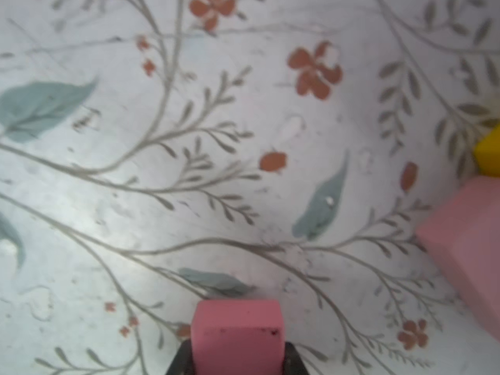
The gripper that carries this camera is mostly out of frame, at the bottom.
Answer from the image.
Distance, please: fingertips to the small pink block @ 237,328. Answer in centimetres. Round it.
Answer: About 3 centimetres straight-line.
